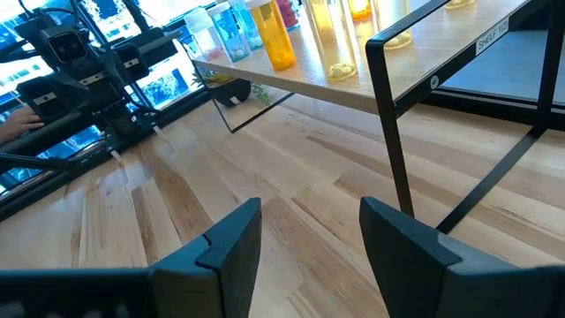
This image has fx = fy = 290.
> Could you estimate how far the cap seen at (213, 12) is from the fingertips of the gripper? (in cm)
29
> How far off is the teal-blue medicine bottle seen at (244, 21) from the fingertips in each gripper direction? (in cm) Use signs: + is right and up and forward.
-6, +9, +28
